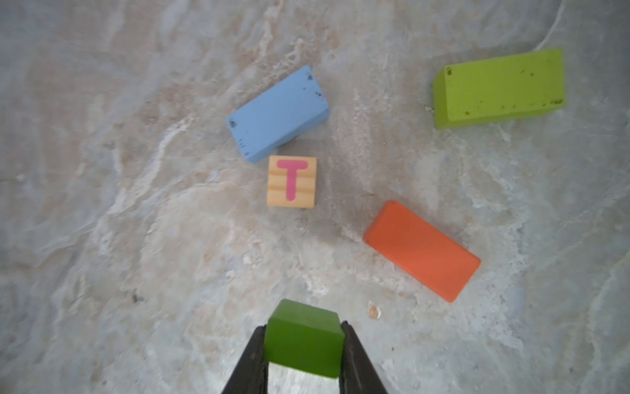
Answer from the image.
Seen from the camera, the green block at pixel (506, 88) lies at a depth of 4.9 inches.
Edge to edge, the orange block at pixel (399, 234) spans 1.1 inches.
